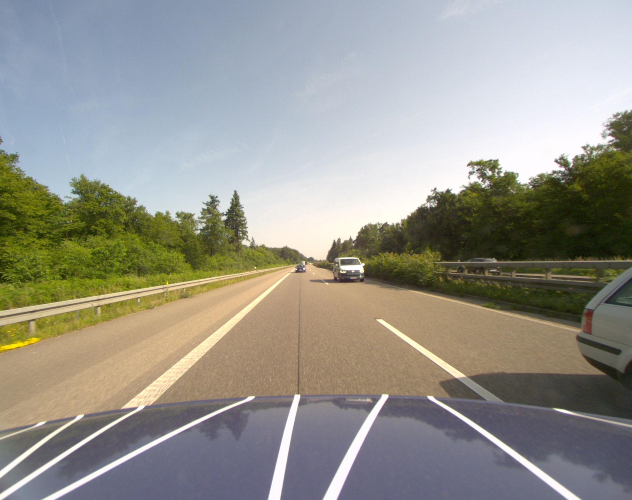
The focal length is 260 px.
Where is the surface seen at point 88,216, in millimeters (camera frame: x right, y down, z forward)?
(-43203, -6201, 46503)

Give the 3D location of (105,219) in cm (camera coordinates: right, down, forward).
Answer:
(-3812, -538, 4467)

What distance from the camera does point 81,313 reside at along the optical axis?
6711mm

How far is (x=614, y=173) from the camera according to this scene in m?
32.4

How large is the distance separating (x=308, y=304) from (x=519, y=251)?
47001 mm

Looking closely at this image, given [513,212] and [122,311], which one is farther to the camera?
[513,212]

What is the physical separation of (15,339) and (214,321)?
171 inches

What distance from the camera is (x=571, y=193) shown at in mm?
34027

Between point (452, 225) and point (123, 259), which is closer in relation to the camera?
point (123, 259)

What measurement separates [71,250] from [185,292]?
35.0 metres

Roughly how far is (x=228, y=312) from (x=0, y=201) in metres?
27.6

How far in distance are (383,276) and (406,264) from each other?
3.29m

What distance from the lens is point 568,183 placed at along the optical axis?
112ft

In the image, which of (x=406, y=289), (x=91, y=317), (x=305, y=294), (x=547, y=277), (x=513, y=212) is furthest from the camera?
(x=513, y=212)

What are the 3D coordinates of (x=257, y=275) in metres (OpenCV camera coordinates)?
(-7.81, 3.47, 33.74)

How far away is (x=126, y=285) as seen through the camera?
1118 centimetres

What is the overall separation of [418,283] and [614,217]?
33340mm

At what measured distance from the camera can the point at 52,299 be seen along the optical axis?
8189 millimetres

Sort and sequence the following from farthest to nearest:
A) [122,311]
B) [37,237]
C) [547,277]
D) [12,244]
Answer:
1. [37,237]
2. [12,244]
3. [122,311]
4. [547,277]

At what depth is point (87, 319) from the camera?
7455mm

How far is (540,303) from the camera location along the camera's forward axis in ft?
12.6

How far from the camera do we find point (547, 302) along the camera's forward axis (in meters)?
3.76

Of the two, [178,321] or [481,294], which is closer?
[481,294]
